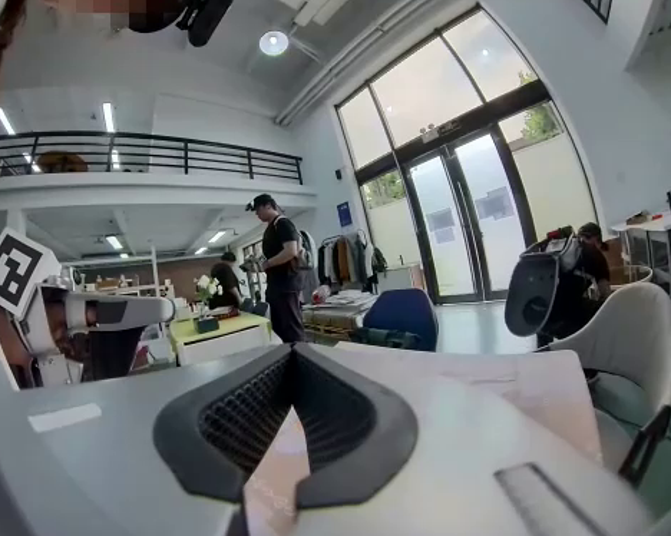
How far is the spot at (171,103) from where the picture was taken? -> 2.73m
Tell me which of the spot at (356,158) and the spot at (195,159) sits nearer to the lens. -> the spot at (195,159)
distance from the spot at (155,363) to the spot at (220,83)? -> 5.74m
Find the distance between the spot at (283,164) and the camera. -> 4.33m
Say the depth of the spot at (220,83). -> 3.33m
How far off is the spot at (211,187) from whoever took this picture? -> 2.96m
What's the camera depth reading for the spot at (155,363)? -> 2.54m
